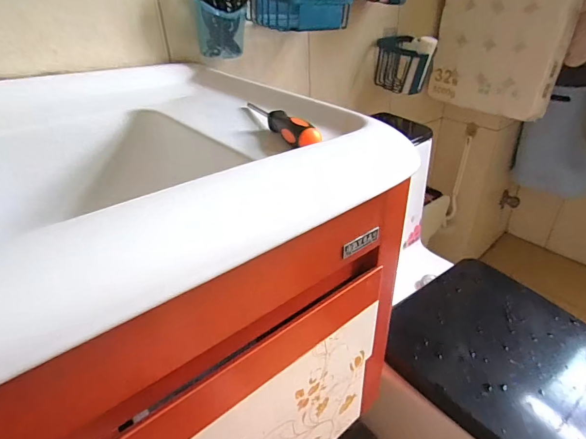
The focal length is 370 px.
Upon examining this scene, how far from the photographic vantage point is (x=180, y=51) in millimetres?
637

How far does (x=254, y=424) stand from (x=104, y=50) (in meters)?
0.543

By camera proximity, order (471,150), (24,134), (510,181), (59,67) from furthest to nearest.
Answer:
(510,181), (471,150), (59,67), (24,134)

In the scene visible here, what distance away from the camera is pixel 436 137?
4.566ft

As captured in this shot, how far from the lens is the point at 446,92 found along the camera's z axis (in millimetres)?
1085

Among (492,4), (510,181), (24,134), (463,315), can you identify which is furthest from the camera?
(510,181)

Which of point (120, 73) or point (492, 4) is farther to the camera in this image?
point (492, 4)

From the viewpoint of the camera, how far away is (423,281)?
0.833 meters

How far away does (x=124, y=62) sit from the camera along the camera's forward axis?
23.27 inches

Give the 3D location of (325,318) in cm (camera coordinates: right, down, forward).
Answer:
(3.4, 10.1, 37.5)

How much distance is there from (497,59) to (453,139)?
402 millimetres

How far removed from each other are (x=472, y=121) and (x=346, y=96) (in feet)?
1.940

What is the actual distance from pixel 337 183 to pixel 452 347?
19.08 inches

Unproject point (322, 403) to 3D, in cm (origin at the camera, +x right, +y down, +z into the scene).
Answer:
(3.8, 23.0, 46.2)

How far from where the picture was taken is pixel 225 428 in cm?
33.3

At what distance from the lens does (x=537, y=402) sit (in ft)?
1.771

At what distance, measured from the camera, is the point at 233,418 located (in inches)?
13.19

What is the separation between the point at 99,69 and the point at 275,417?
527 mm

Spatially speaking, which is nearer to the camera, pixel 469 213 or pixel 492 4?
pixel 492 4

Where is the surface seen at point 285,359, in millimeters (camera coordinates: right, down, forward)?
(-5, 134, 356)

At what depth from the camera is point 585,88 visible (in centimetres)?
125.3

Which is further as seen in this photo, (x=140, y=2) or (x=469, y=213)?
(x=469, y=213)

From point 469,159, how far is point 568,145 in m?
0.517
